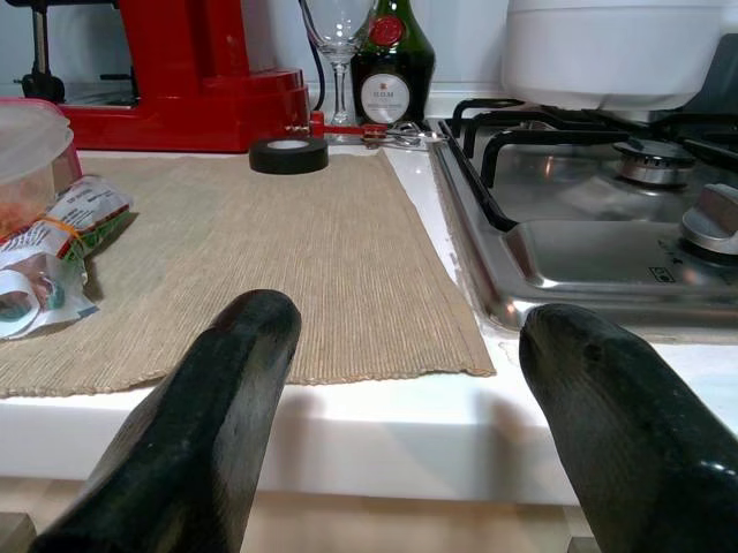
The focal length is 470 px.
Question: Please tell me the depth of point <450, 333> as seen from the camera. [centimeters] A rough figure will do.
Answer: 18

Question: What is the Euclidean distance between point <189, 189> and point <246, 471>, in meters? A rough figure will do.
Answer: 0.31

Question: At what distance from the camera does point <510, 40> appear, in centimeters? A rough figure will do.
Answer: 46

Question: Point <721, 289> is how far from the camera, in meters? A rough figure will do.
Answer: 0.18

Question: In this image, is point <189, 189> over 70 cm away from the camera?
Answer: no

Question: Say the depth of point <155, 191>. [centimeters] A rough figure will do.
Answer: 34

